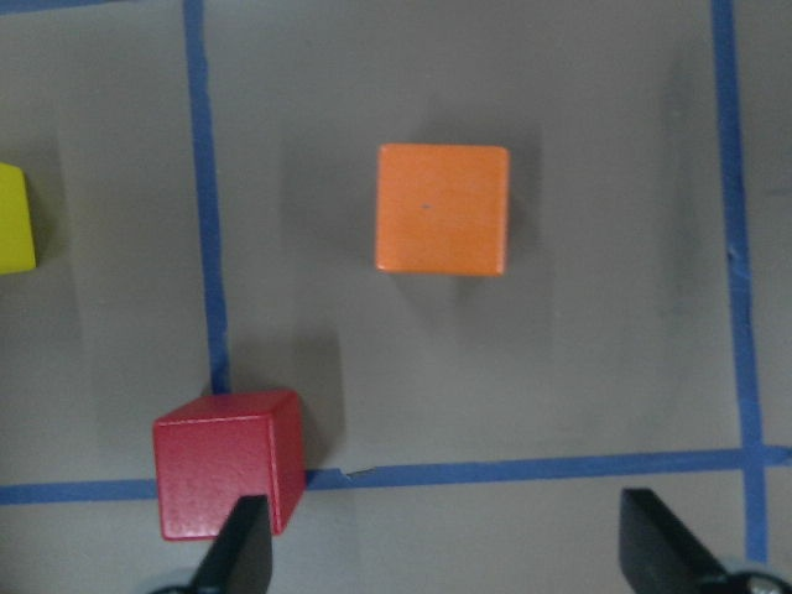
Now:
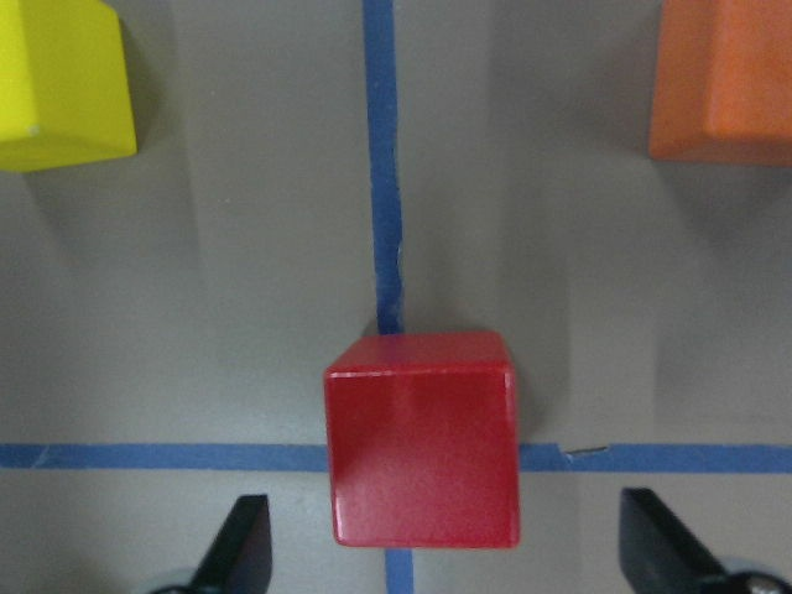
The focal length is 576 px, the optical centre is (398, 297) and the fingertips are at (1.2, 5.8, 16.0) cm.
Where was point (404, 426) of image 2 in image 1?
[206, 457]
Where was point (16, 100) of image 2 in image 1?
out of view
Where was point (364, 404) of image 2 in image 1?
[179, 443]
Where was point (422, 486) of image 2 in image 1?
[221, 497]
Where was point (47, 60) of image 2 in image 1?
out of view
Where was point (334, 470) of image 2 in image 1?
[161, 489]
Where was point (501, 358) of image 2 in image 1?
[273, 408]
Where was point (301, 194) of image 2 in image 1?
[155, 296]
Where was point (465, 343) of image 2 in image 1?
[263, 399]
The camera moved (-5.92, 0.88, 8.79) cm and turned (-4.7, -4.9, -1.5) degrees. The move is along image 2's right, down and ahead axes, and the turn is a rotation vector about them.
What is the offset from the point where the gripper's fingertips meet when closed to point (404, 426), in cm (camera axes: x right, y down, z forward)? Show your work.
In image 1: (206, 457)
Lens distortion: small
With the camera's turn undone = (206, 457) rotated by (4.7, 4.9, 1.5) degrees = (259, 400)
Disparity in x = 259 - 404 = -145 px
Pixels from centre = 259 - 398 = -139 px
Depth = (focal length * move right - pixels from centre * move ahead) / disparity = (576 * (-5.92) - (-139) * 8.79) / (-145) = (-3409.92 - (-1221.81)) / (-145) = -2188.11 / (-145) = 15.1 cm
Right of the camera = (x - centre x) * depth / focal length = (404 - 398) * 15.1 / 576 = 0.2 cm
Down from the camera = (y - centre y) * depth / focal length = (426 - 297) * 15.1 / 576 = 3.4 cm
From the fingertips = (right, down, depth) - fingertips = (0.2, 3.4, 15.1) - (1.2, 5.8, 16.0) = (-1.0, -2.4, -0.9) cm
Between the fingers? no
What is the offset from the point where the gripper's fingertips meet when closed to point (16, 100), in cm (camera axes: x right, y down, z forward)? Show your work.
In image 1: out of view, so can't triangulate
Depth by eye ~ 15.1 cm
Right of the camera = (x - centre x) * depth / focal length = (16 - 398) * 15.1 / 576 = -10.0 cm
Down from the camera = (y - centre y) * depth / focal length = (100 - 297) * 15.1 / 576 = -5.2 cm
From the fingertips = (right, down, depth) - fingertips = (-10.0, -5.2, 15.1) - (1.2, 5.8, 16.0) = (-11.2, -11.0, -0.9) cm
Between the fingers? no
